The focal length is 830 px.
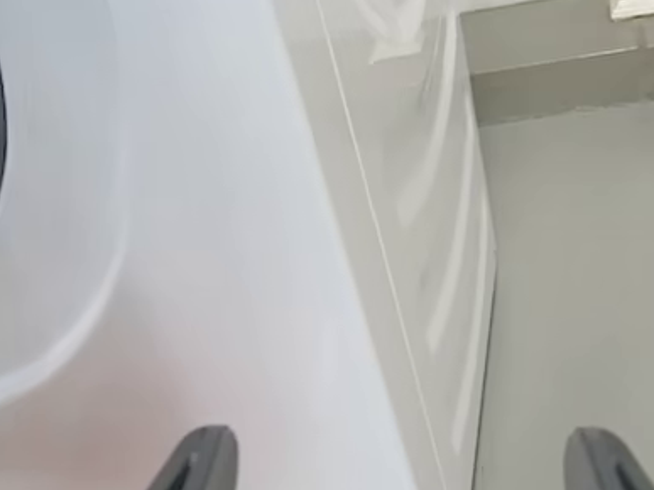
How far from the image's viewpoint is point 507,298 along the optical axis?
2.604 feet

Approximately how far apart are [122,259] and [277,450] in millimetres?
137

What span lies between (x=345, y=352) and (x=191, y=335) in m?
0.077

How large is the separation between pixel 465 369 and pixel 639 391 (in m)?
0.154

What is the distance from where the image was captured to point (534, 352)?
722 mm

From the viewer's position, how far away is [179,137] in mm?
350

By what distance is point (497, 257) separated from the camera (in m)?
0.854

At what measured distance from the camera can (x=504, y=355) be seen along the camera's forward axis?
2.388 feet

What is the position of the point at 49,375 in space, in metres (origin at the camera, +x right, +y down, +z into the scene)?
(-0.150, 0.071, 0.453)

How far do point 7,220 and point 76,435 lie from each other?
13.4 cm

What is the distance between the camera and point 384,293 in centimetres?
41.8

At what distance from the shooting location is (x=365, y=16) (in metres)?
0.427

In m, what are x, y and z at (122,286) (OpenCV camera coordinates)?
(-0.098, 0.020, 0.404)

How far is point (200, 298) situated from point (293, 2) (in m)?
0.145

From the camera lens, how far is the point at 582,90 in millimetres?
1053

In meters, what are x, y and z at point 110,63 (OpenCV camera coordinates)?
(-0.089, -0.074, 0.352)

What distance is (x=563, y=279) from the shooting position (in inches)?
31.26
